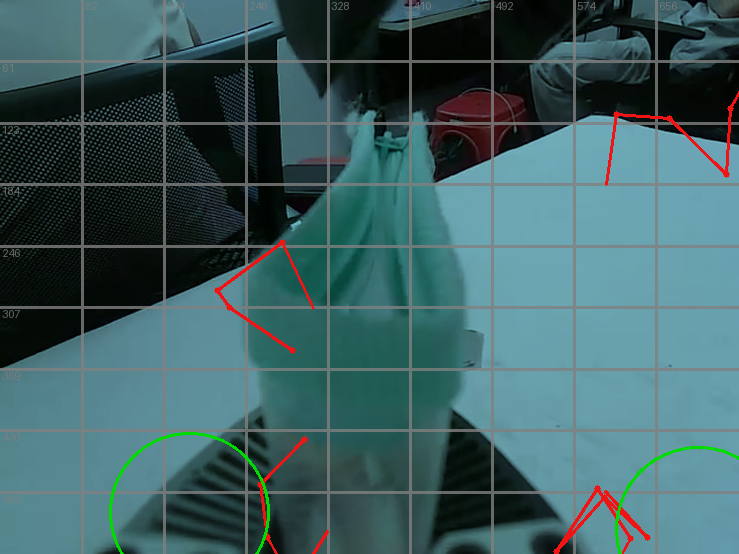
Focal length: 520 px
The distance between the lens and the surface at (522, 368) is 317 millimetres.
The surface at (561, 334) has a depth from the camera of 336 millimetres.
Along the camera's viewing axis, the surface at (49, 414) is 332 millimetres out.
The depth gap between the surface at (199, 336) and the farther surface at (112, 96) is 118 millimetres.
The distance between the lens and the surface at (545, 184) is 495 millimetres.
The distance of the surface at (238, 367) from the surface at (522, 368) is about 182 millimetres.
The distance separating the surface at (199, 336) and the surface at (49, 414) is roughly 102 millimetres.
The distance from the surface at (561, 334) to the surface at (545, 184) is 207 millimetres.
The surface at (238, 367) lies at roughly 346 millimetres from the camera.
